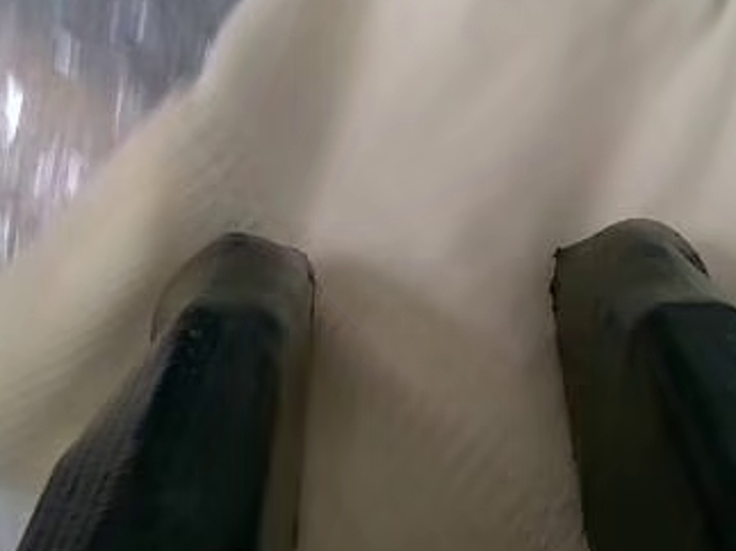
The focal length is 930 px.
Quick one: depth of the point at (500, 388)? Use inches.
About 3.9 in
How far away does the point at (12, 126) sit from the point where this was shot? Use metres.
About 0.112 m
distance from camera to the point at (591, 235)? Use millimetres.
About 103 mm
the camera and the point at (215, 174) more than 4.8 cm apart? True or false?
True
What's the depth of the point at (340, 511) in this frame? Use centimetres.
About 9.6 cm
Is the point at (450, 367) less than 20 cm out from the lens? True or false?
True
